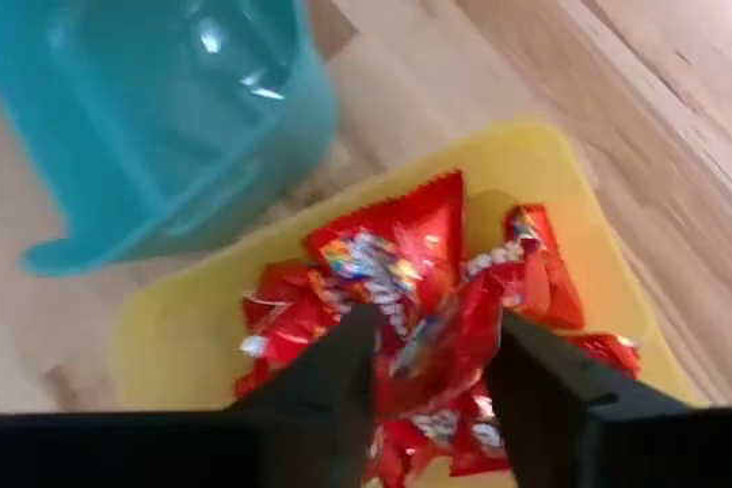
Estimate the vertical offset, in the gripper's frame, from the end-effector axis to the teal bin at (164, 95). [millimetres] 47 millimetres up.
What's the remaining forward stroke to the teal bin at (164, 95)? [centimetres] ~16.4 centimetres.
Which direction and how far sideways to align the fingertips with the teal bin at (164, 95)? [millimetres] 140 millimetres to the left.
